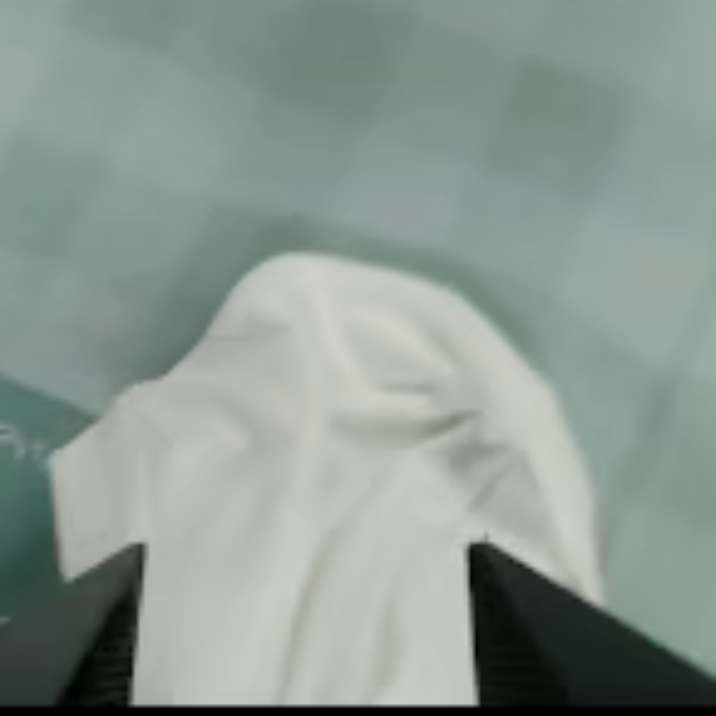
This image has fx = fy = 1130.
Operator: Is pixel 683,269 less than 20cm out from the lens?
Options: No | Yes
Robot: No
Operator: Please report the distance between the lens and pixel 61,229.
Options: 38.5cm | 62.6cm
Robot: 38.5cm
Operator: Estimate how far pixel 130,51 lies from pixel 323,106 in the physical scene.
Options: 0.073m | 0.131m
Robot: 0.073m
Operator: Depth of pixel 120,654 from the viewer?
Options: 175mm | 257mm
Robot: 175mm
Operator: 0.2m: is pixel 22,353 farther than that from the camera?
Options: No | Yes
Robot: Yes
